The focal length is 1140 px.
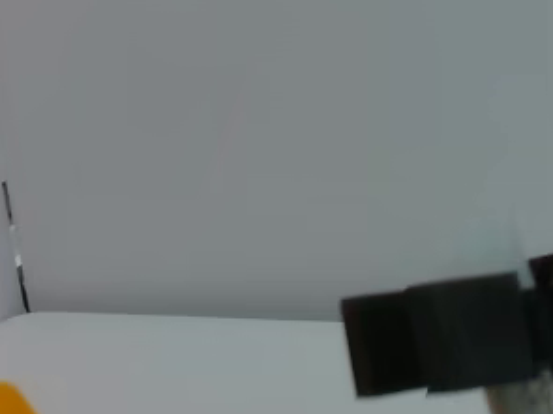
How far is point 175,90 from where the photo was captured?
703 mm

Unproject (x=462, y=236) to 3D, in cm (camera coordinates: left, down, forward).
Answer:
(-10.9, 1.8, 67.9)

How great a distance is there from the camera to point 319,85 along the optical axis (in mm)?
676

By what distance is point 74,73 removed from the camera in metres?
0.719

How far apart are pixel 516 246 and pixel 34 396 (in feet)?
0.950

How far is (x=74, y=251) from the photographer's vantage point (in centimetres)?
76.0

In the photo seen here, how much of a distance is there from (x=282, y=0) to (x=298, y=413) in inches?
9.38

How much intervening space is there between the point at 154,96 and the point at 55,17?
0.081m

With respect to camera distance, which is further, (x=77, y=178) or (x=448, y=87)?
(x=77, y=178)

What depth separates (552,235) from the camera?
0.663m

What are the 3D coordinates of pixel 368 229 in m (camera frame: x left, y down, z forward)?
(-0.056, 0.014, 0.695)

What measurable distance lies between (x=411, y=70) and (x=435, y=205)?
0.269 ft

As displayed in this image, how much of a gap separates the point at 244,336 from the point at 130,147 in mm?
141

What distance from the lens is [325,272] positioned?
0.711 metres

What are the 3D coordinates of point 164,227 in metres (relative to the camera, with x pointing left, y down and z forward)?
(0.073, 0.013, 0.735)

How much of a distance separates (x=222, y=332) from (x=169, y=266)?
63 mm

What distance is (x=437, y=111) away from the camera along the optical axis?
661 mm

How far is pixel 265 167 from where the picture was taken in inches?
27.63

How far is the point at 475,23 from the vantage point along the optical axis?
64.0cm
